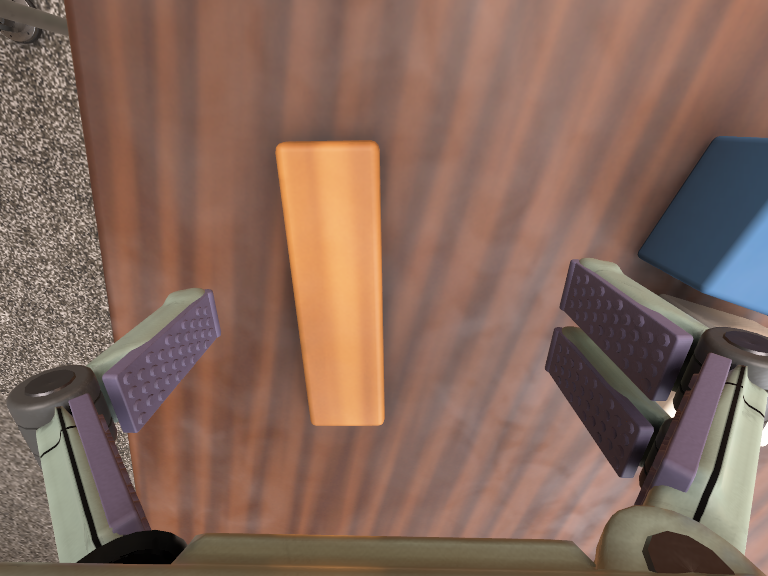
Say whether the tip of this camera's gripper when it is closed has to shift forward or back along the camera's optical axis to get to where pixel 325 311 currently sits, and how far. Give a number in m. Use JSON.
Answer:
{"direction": "forward", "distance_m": 0.055}

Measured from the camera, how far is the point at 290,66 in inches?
5.97

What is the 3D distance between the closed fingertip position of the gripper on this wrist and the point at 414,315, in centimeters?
7.2

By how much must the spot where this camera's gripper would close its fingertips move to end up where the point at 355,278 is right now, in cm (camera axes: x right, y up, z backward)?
(-1.5, 1.4, -4.7)

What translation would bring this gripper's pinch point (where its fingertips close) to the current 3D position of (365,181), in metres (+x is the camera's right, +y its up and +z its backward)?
(-0.009, 0.056, -0.028)

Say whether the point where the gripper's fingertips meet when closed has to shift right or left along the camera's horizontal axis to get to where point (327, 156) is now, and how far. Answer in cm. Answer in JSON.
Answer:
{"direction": "left", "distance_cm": 2.5}

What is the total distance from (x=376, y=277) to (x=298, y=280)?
38mm

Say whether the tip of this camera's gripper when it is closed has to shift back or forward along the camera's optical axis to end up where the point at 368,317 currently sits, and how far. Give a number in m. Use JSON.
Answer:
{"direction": "forward", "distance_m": 0.056}

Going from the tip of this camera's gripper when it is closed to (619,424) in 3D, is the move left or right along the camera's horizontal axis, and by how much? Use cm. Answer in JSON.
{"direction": "right", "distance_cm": 6.1}

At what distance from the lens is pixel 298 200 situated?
162mm

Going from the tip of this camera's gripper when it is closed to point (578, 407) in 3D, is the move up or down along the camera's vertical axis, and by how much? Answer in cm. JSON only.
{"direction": "down", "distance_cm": 2.9}

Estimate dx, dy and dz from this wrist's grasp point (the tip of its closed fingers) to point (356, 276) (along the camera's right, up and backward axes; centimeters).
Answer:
(-1.4, 1.5, -4.7)

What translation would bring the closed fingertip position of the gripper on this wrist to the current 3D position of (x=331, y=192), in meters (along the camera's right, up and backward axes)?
(-0.024, 0.051, -0.030)

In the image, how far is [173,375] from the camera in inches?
4.14

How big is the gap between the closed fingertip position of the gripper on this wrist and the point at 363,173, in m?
0.065

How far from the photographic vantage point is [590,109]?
157 mm

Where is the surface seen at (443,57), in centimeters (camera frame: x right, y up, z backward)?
(2.4, 9.5, -15.0)

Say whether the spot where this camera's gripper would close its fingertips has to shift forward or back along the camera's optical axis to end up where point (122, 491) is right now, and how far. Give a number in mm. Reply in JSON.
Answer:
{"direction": "back", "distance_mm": 72}

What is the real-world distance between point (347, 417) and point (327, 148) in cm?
14.8
